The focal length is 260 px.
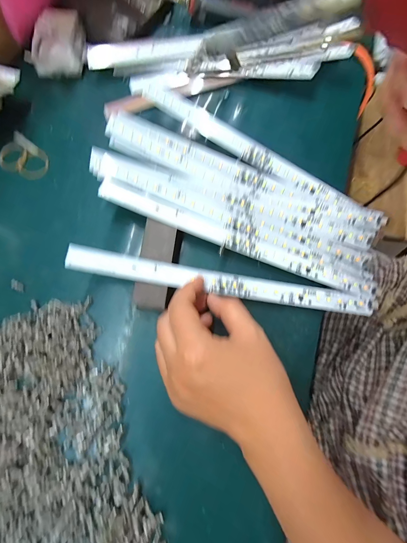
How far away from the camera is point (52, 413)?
0.224 m

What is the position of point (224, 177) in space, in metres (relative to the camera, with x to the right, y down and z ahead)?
(0.022, -0.096, 0.272)

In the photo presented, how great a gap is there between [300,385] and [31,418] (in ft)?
0.765

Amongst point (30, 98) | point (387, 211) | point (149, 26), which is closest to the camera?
point (30, 98)

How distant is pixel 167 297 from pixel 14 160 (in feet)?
0.801

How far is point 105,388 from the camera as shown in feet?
0.760

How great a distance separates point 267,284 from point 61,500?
9.79 inches

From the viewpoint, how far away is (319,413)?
351 millimetres

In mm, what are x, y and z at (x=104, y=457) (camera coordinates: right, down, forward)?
(-83, 157, 216)

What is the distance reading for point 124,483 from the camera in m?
0.212

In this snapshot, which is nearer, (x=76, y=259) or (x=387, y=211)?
(x=76, y=259)

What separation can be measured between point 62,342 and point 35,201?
163mm

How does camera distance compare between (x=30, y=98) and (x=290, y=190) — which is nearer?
(x=290, y=190)

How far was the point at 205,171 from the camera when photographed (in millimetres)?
271

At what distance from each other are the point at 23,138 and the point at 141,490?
0.384 meters

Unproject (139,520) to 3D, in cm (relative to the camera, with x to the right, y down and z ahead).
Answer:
(-5.1, 19.9, 20.3)

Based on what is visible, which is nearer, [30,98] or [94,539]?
[94,539]

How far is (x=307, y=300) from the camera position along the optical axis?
0.250 metres

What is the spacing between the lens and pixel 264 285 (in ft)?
0.824

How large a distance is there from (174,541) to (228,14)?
564 mm

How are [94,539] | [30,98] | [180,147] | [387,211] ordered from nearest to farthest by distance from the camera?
[94,539] < [180,147] < [30,98] < [387,211]

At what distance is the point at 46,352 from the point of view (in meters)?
0.233

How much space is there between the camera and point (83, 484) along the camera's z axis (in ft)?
0.686
